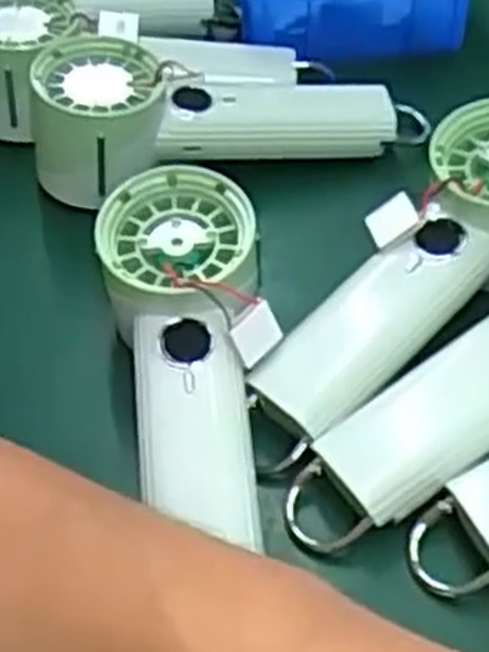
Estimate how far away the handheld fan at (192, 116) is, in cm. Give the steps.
Endpoints: (33, 154), (386, 86)
Real size ≈ 17.6 cm
Size in pixels = √((386 - 33)² + (154 - 86)²) = 359 px
Focal length ≈ 1000 px
Distance from the camera = focal length · real size / size in pixels = 1000 · 17.6 / 359 = 49.0 cm
